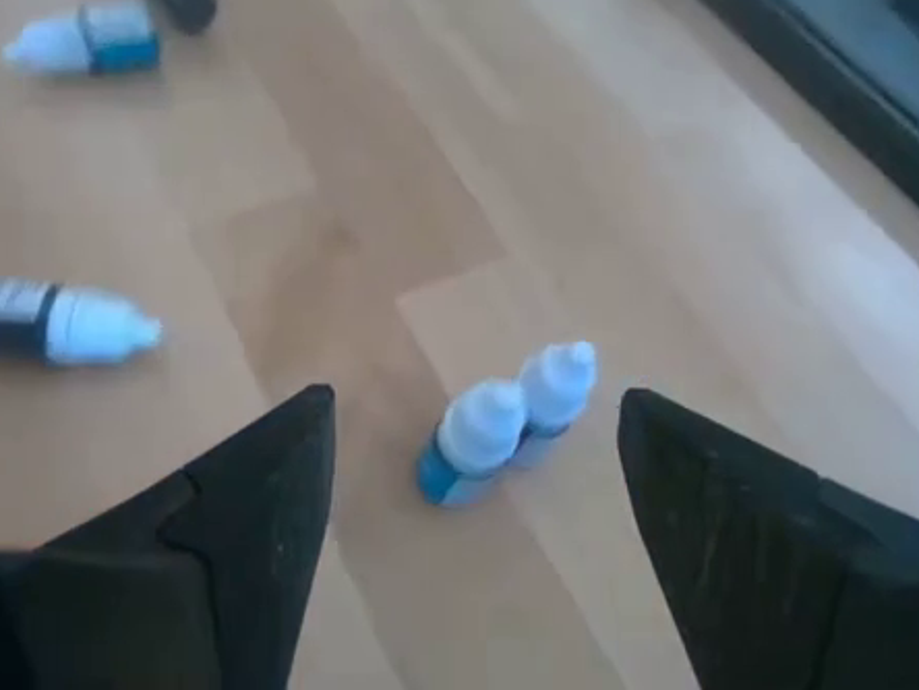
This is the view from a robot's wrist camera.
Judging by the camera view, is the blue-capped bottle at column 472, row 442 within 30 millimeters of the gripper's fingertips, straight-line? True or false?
False

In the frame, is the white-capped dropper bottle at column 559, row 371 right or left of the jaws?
Right

